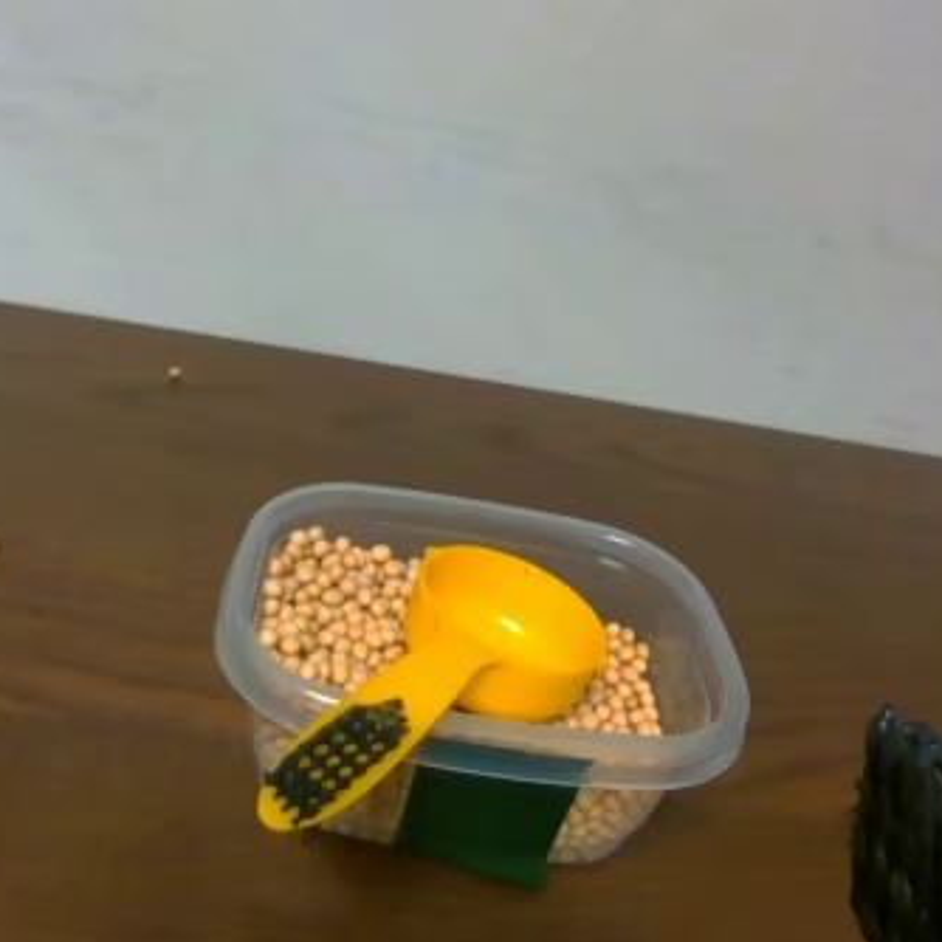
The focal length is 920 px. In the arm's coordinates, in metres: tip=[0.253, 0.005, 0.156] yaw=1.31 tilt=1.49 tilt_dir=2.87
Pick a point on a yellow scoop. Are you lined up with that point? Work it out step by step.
Yellow scoop: at (506, 658)
Spot straight below the gripper: below the picture
Offset right in the picture ≈ 0.049 m
Offset up in the picture ≈ 0.143 m
Picture right, in the arm's axes = (cos(yaw), sin(yaw)) = (cos(1.31), sin(1.31)) = (0.258, 0.966)
Picture up, in the arm's axes = (-sin(yaw), cos(yaw)) = (-0.966, 0.258)
Move = offset right × picture right + offset up × picture up = 0.049 × (0.258, 0.966) + 0.143 × (-0.966, 0.258) = (-0.125, 0.084) m
New position = tip + move = (0.253, 0.005) + (-0.125, 0.084) = (0.128, 0.089) m
Length of the move = √((-0.125)² + 0.084²) = 0.151 m
Lined up (within 0.02 m)? 0.151 ≥ 0.02, so no
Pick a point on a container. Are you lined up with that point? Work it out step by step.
Container: at (619, 568)
Spot straight below the gripper: below the picture
Offset right in the picture ≈ 0.099 m
Offset up in the picture ≈ 0.211 m
Picture right, in the arm's axes = (cos(yaw), sin(yaw)) = (cos(1.31), sin(1.31)) = (0.258, 0.966)
Picture up, in the arm's axes = (-sin(yaw), cos(yaw)) = (-0.966, 0.258)
Move = offset right × picture right + offset up × picture up = 0.099 × (0.258, 0.966) + 0.211 × (-0.966, 0.258) = (-0.178, 0.150) m
New position = tip + move = (0.253, 0.005) + (-0.178, 0.150) = (0.075, 0.155) m
Length of the move = √((-0.178)² + 0.150²) = 0.233 m
Lined up (within 0.02 m)? 0.233 ≥ 0.02, so no
